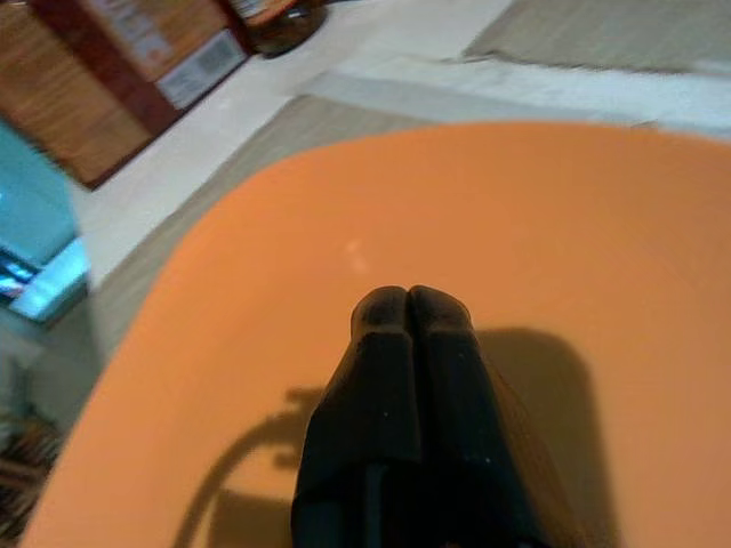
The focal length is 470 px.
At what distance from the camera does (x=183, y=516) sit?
4.82 inches

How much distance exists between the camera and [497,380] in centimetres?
7.3

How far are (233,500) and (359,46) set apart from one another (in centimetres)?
25.2

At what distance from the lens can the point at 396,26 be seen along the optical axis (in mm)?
264

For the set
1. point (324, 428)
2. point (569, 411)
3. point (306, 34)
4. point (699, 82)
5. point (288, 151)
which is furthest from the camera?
point (306, 34)

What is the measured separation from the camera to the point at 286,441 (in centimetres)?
12.3

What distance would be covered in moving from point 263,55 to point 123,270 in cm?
19.4

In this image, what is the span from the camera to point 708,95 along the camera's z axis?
131mm

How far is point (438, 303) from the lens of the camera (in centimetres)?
9.1

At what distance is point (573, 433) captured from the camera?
9.4cm

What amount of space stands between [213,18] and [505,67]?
239 millimetres

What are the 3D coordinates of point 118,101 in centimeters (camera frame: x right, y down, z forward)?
(-17.7, -12.2, 32.1)

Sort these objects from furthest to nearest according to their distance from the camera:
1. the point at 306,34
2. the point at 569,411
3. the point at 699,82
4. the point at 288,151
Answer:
the point at 306,34
the point at 288,151
the point at 699,82
the point at 569,411

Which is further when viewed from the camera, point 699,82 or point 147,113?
point 147,113

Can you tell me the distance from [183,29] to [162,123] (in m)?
0.069

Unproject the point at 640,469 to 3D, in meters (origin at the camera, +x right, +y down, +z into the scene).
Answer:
(0.052, 0.037, 0.086)

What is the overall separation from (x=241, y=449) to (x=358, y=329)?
2.65 inches

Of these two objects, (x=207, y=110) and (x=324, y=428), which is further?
(x=207, y=110)

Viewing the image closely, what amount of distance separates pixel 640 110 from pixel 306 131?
0.504ft

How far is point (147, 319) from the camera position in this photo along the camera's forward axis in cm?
18.4

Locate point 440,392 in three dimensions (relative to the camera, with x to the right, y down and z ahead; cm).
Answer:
(1.0, 1.7, 6.5)

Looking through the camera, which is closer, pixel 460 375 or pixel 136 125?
pixel 460 375

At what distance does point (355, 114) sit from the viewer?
223 millimetres
